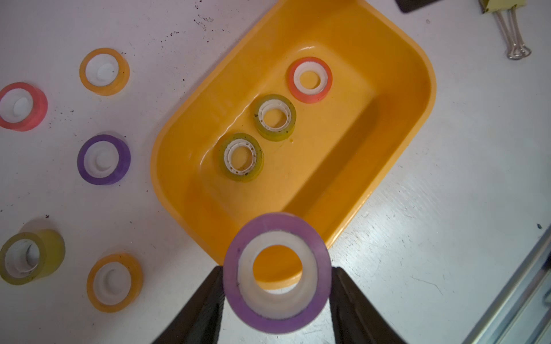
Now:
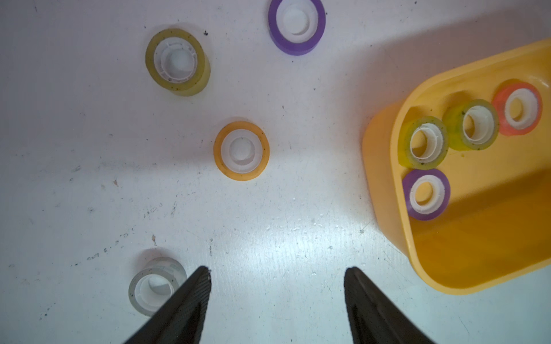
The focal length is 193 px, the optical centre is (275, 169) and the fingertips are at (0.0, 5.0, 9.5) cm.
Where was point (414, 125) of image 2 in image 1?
[221, 150]
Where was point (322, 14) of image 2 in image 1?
[120, 142]
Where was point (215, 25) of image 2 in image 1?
[51, 206]
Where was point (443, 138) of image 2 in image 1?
[253, 144]
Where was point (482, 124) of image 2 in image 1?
[282, 109]
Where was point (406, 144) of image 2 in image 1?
[224, 172]
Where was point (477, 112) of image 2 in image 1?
[271, 106]
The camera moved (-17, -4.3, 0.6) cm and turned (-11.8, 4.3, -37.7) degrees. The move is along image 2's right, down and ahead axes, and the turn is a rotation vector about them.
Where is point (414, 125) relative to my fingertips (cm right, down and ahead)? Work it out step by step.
Same point in image 1: (221, 150)
Lens distortion: small
With the camera's turn undone = (221, 150) rotated by (11.8, -4.3, 37.7) degrees = (241, 73)
Parallax in x = 241 − 414 = -173 px
Pixels from centre = 241 − 275 = -34 px
Depth = (focal length × move right − pixels from centre × move ahead) ÷ parallax = (193 × (-17) − (-34) × 0.6) ÷ (-173) = (-3281 − (-20.4)) ÷ (-173) = -3260.6 ÷ (-173) = 18.8 cm
Right of the camera ≈ 13.6 cm
Down from the camera ≈ -4.1 cm
Offset = (right, down, depth) − fingertips = (13.6, -4.1, 18.8) − (0.0, 5.0, 9.5) = (13.6, -9.1, 9.3) cm
Is that point where the fingertips would close? no
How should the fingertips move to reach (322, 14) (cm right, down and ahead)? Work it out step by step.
Same point in image 1: (120, 142)
Lens distortion: small
With the camera's turn undone = (120, 142) rotated by (11.8, -4.3, 37.7) degrees = (149, -14)
Parallax in x = 149 − 322 = -173 px
Pixels from centre = 149 − 275 = -126 px
Depth = (focal length × move right − pixels from centre × move ahead) ÷ parallax = (193 × (-17) − (-126) × 0.6) ÷ (-173) = (-3281 − (-75.6)) ÷ (-173) = -3205.4 ÷ (-173) = 18.5 cm
Right of the camera ≈ 4.6 cm
Down from the camera ≈ -14.0 cm
Offset = (right, down, depth) − fingertips = (4.6, -14.0, 18.5) − (0.0, 5.0, 9.5) = (4.6, -19.0, 9.0) cm
Is that point where the fingertips would close? no
